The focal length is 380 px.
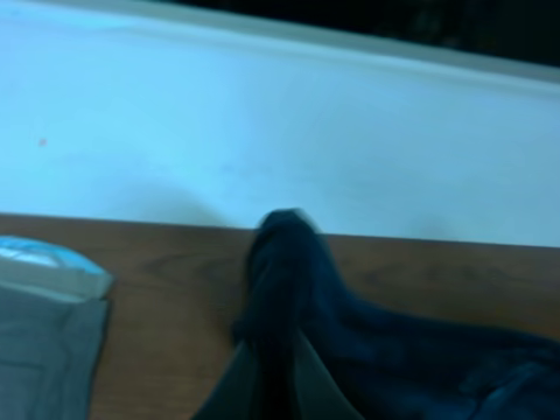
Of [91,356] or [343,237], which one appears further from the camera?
[343,237]

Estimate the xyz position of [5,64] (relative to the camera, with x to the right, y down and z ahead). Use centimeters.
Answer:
(-35.6, -18.8, 48.1)

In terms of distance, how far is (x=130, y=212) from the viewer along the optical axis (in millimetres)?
686

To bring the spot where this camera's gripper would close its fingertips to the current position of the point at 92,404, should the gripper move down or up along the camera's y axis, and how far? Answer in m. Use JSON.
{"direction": "down", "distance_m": 0.220}

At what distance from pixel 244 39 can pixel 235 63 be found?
34mm

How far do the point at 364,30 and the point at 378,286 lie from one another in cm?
44.3

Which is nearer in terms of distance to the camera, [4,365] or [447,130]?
[4,365]

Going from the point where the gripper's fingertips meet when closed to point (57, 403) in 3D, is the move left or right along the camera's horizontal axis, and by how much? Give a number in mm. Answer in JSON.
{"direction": "left", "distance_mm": 265}

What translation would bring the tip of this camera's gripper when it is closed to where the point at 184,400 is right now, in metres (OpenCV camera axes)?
(-0.128, 0.227, 0.417)

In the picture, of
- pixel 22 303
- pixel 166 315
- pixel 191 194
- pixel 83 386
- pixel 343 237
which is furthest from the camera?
pixel 343 237

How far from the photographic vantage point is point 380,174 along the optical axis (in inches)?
26.38

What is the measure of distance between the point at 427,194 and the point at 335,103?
0.28 meters

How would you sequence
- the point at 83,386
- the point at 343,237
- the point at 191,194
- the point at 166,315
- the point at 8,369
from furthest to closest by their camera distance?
1. the point at 343,237
2. the point at 191,194
3. the point at 166,315
4. the point at 83,386
5. the point at 8,369

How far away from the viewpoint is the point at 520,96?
0.58 metres

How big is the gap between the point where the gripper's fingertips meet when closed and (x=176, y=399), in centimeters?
49.3

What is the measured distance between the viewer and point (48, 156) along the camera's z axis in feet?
1.92

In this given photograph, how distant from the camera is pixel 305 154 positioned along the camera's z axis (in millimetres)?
623

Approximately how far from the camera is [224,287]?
0.65 m

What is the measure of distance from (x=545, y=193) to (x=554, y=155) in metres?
0.10

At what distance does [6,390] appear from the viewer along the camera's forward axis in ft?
1.41

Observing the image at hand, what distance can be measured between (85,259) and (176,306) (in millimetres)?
169

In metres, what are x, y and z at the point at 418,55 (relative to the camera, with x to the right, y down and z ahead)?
(0.198, -0.221, 0.542)

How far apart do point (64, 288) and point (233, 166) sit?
0.32 metres

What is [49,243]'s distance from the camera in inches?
25.06

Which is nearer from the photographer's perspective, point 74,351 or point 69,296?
point 74,351

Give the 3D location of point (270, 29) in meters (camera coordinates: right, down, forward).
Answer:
(-0.013, -0.240, 0.503)

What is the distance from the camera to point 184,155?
23.83 inches
